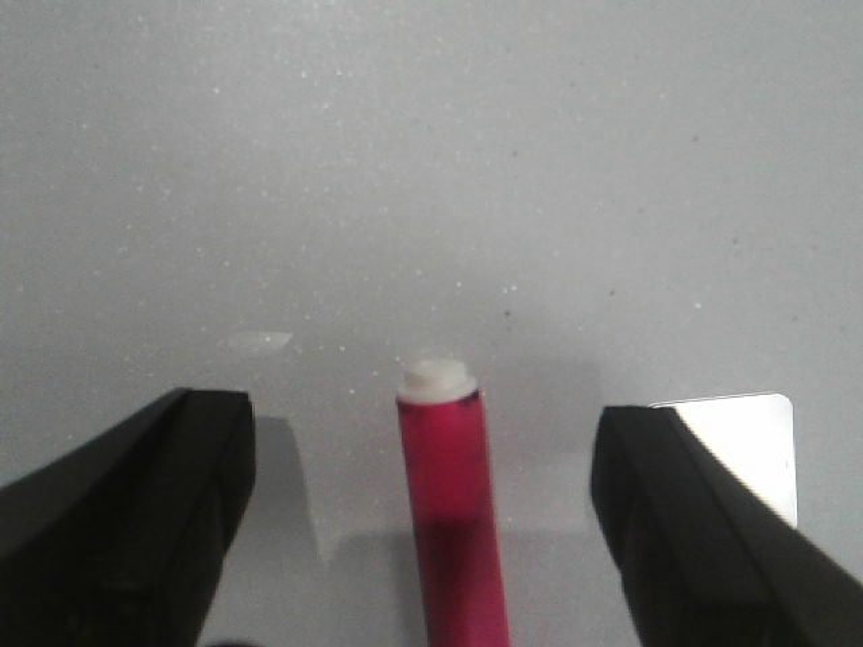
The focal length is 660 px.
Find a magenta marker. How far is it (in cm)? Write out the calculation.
Location: (441, 418)
Edge pixels: (412, 509), (492, 499)
Size in pixels = √((492 - 412)² + (509 - 499)²) = 81 px
Physical size ≈ 1.5 cm
Depth = focal length · physical size / size in pixels = 660 · 1.5 / 81 = 12.2 cm
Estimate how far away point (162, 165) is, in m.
0.126
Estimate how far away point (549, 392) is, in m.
0.129
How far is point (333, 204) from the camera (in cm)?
12.7
